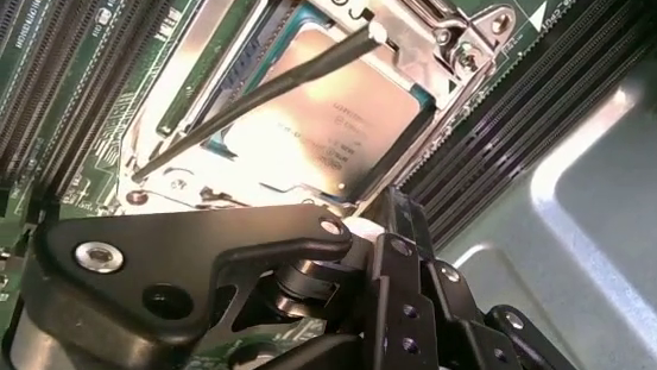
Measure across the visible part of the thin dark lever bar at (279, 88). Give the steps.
Physical span ≈ 7.0 cm
Endpoints: (136, 171), (380, 31)
Span in pixels = √((380 − 136)² + (171 − 31)²) = 281 px
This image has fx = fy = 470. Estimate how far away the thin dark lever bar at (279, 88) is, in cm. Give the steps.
Distance from the camera = focal length × physical span / span in pixels = 470 × 7.0 / 281 = 11.7 cm
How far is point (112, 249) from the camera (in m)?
0.07
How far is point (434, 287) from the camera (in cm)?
11.2
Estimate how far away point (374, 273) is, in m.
0.10
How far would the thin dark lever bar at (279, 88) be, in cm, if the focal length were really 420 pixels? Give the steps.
Distance from the camera = focal length × physical span / span in pixels = 420 × 7.0 / 281 = 10.5 cm
